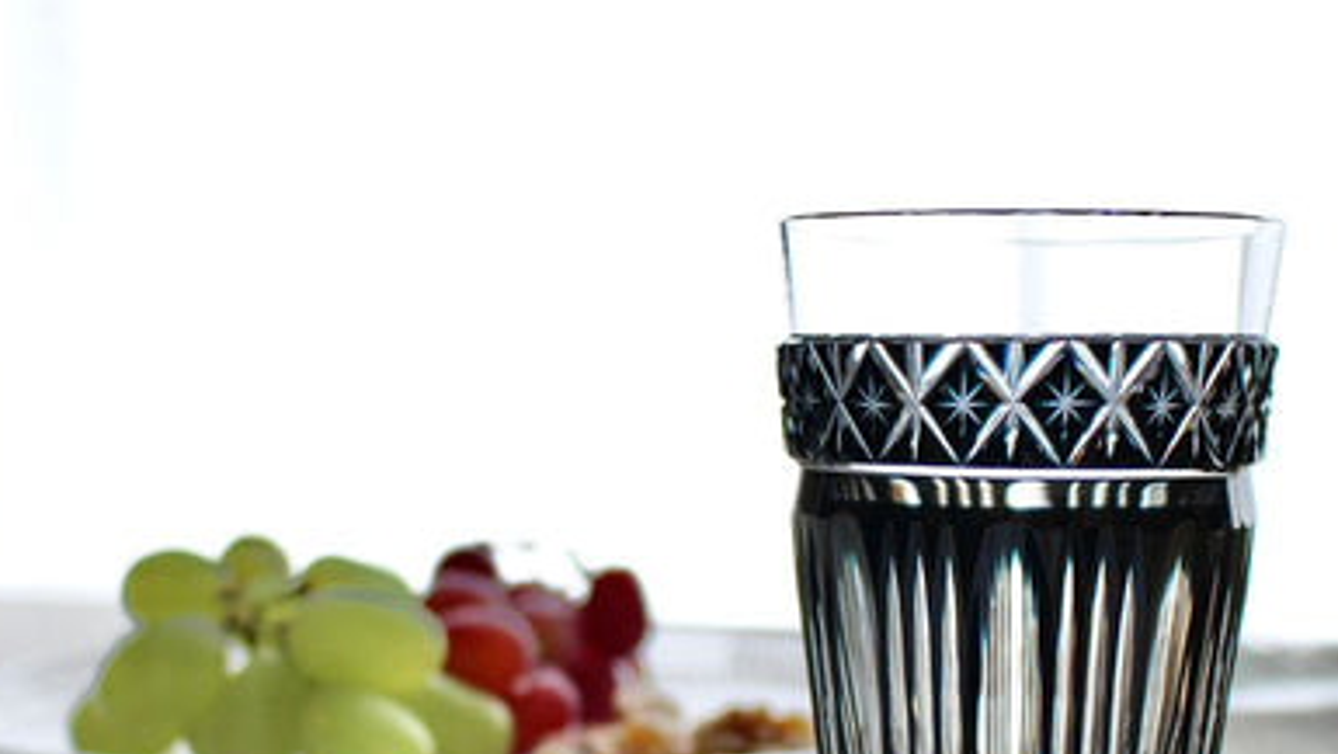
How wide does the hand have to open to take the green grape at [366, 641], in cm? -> 2 centimetres
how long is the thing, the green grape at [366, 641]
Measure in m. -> 0.03 metres
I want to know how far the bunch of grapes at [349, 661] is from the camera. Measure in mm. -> 702 millimetres
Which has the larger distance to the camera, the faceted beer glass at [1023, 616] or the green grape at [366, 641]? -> The green grape
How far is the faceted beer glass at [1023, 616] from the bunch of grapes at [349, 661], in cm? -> 24 centimetres
